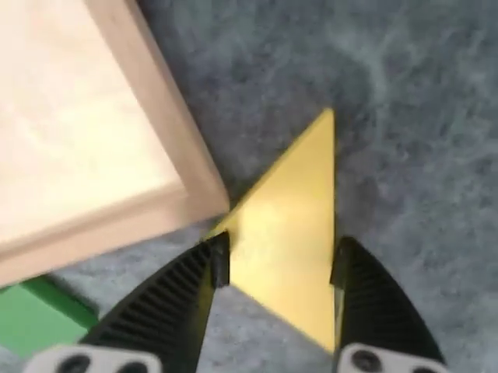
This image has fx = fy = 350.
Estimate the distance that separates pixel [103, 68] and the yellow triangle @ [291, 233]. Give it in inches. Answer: 2.9
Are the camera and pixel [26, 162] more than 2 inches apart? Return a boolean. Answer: True
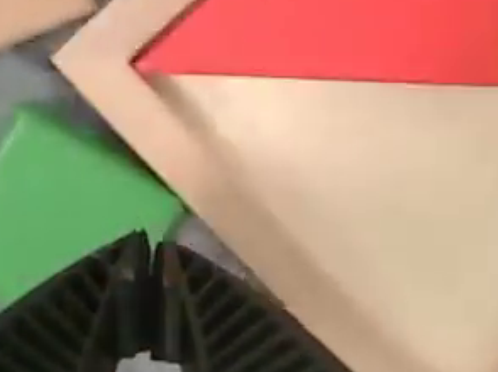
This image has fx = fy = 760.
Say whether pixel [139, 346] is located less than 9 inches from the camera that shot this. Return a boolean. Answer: True
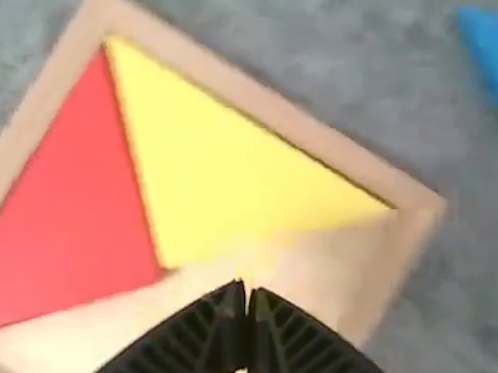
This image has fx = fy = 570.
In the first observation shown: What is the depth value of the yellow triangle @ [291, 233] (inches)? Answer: 4.6
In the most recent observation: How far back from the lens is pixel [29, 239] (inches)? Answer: 6.5
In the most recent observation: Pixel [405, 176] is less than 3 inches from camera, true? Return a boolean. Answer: False
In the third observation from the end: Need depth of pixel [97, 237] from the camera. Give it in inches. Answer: 4.6
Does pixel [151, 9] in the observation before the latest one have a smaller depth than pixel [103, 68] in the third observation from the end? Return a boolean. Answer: False
